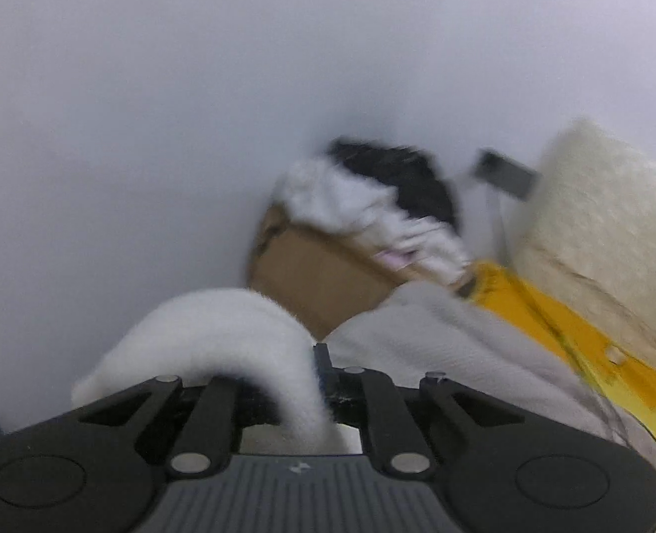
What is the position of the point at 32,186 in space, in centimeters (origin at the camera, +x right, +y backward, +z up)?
(-40.8, -39.1, 11.3)

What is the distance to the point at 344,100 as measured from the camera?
828 millimetres

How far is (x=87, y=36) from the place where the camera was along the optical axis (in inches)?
13.38

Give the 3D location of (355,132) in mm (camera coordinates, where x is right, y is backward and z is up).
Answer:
(76, -935, 349)

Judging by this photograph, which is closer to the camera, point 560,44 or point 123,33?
point 123,33

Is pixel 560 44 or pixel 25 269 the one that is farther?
pixel 560 44

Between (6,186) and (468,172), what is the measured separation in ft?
3.47

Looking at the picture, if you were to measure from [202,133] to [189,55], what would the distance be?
14.8 centimetres

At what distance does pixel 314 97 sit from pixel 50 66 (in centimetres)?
54.5

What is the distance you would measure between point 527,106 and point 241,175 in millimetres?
783

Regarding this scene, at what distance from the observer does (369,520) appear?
47 mm

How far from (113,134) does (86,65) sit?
0.12 meters

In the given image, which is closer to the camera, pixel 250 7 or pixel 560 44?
pixel 250 7

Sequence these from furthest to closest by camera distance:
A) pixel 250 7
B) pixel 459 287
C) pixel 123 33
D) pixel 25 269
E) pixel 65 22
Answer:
pixel 459 287
pixel 250 7
pixel 25 269
pixel 123 33
pixel 65 22

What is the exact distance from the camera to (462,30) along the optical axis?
913 millimetres

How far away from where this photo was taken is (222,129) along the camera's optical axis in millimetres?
625

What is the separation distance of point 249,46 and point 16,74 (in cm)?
39.1

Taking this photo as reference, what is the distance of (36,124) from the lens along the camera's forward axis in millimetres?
352

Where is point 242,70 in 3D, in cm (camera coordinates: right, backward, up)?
(-14.5, -58.0, 34.3)

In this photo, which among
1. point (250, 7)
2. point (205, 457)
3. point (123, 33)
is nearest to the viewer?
point (205, 457)

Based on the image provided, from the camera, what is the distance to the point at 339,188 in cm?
72.0

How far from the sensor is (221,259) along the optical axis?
0.81 m

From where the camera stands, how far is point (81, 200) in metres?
0.47
